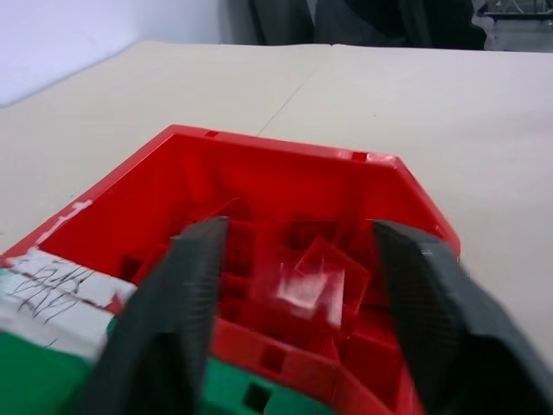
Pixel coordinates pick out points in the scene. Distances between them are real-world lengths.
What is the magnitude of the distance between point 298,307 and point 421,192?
3.18 inches

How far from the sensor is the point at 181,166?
22.5 centimetres

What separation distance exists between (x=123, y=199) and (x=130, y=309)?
0.150 meters

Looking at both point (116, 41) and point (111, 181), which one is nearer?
point (111, 181)

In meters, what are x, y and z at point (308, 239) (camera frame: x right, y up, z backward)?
(0.019, -0.018, -0.197)

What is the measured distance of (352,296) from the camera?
0.156 metres

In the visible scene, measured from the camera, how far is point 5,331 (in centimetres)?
12.3

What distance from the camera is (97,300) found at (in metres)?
0.123

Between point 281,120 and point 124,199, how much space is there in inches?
9.31

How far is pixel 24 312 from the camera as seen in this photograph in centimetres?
12.6

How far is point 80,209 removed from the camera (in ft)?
0.575

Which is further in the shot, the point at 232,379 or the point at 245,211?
the point at 245,211

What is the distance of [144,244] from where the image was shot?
0.212 meters

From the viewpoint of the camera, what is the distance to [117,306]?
120 millimetres

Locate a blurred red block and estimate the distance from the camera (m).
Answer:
(308, 282), 0.155 m

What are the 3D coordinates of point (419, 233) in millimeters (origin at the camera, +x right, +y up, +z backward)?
(36, -6, -85)

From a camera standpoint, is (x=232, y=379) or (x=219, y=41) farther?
(x=219, y=41)

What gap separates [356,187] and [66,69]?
0.606m
